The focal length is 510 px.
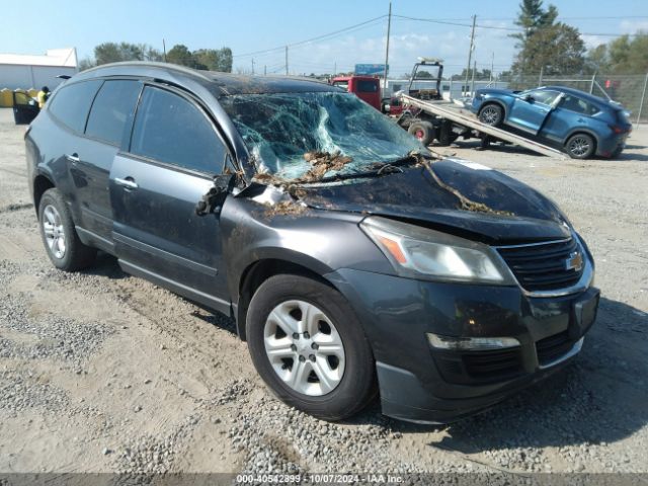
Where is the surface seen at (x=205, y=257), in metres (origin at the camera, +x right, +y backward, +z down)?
(-0.74, -3.19, 0.09)

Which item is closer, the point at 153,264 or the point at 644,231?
the point at 153,264

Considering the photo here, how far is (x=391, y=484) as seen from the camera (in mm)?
2348

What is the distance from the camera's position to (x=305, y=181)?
295cm

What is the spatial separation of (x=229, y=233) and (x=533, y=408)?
2.00 m

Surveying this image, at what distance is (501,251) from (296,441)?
55.3 inches

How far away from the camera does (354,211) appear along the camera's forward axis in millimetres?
2600

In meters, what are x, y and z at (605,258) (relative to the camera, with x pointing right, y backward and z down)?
(2.90, -5.27, 0.16)

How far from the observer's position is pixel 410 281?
2.33m

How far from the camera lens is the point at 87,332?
3740mm

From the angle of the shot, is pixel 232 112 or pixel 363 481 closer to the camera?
pixel 363 481

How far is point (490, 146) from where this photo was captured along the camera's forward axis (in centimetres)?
1566

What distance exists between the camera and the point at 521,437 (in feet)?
8.70

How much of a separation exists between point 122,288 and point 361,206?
283 centimetres

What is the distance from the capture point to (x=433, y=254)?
7.90 ft

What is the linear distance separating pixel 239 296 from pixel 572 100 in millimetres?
12989

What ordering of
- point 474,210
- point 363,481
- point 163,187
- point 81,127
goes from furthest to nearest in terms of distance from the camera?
point 81,127 → point 163,187 → point 474,210 → point 363,481

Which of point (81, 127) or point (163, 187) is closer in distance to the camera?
point (163, 187)

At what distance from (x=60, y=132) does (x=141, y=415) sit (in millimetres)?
2935

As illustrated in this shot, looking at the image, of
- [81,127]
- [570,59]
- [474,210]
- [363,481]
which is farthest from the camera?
[570,59]

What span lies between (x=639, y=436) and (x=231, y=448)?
210 cm

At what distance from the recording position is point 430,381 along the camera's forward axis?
2350mm

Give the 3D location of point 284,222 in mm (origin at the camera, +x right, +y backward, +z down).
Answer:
(-212, -2717, -110)
